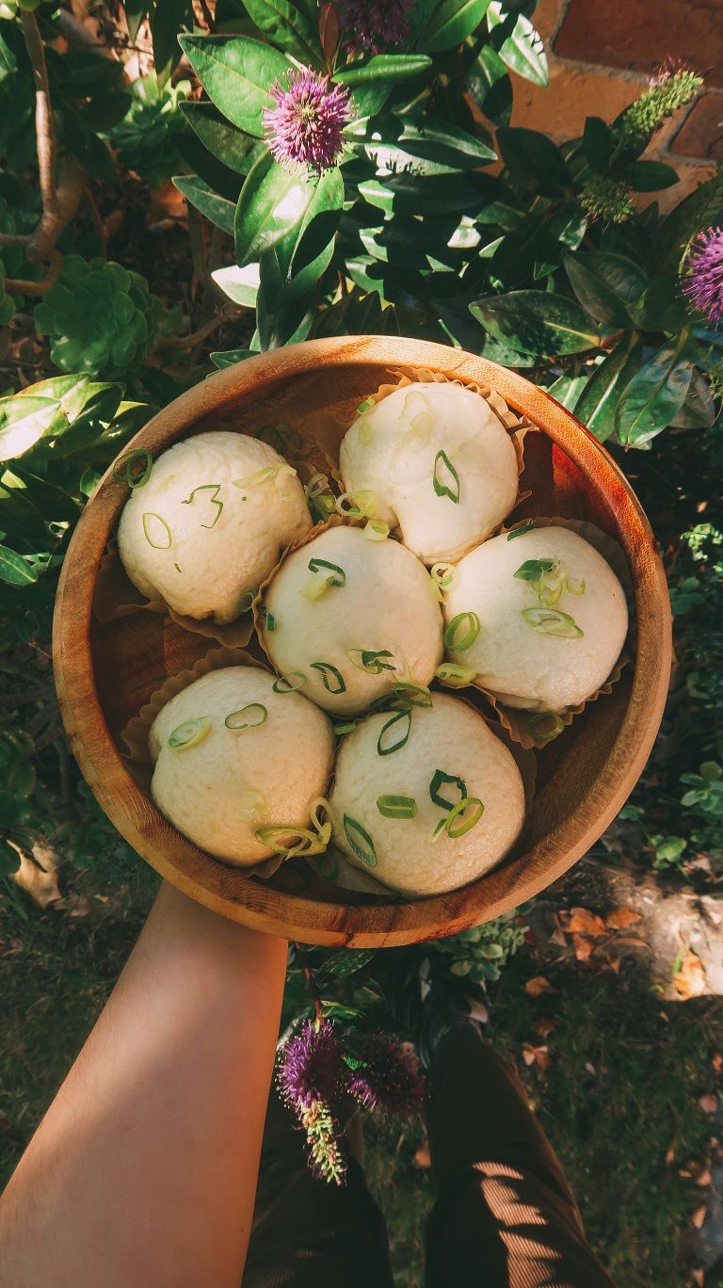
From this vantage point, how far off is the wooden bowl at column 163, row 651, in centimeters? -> The wooden bowl at column 163, row 651 has a depth from the camera of 40.3 centimeters.
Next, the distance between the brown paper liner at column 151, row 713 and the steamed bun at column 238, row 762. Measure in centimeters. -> The vector from the brown paper liner at column 151, row 713 to the steamed bun at column 238, row 762 has a length of 6.4 centimeters.
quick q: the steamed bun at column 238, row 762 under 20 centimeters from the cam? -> No.
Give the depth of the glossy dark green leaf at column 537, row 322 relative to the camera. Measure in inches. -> The z-distance from the camera to the glossy dark green leaf at column 537, row 322 is 16.5 inches.
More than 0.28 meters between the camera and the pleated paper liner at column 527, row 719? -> Yes.
